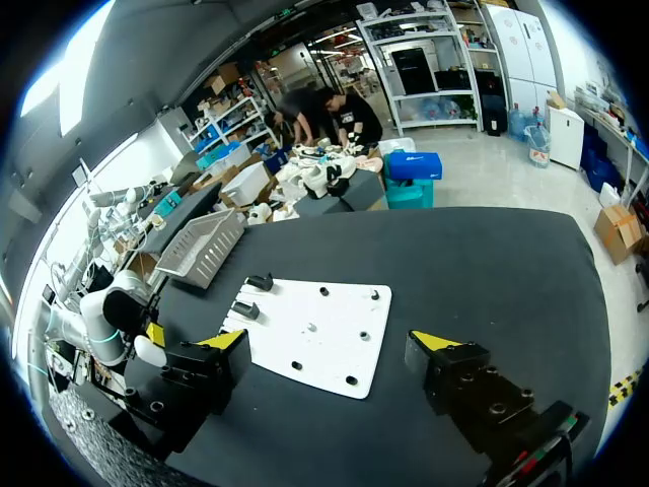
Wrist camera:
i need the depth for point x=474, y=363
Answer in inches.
About 2.4in.

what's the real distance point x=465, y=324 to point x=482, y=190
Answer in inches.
approx 65.4in

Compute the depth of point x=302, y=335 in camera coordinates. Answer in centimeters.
About 29.5cm.

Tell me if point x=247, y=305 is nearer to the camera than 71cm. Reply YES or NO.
YES.

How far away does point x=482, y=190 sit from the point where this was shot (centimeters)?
It's about 134.3cm away.

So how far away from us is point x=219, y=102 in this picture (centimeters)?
275.8cm or so.

